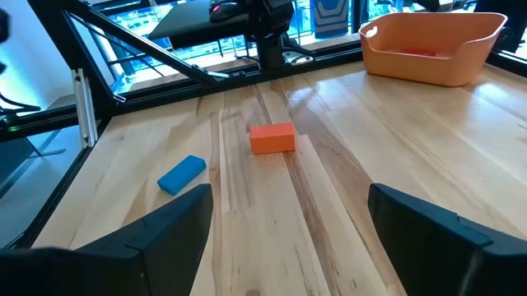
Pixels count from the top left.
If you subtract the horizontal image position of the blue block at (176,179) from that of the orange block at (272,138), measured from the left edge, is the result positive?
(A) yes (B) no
(A)
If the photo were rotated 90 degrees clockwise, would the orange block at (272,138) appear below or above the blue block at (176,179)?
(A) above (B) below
(B)
